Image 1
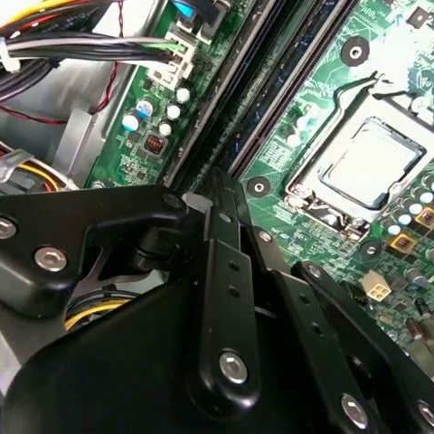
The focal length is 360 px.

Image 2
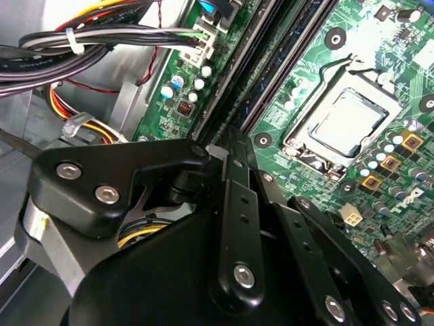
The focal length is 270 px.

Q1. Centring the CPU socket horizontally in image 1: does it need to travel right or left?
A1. left

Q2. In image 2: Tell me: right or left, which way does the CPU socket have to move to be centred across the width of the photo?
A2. left

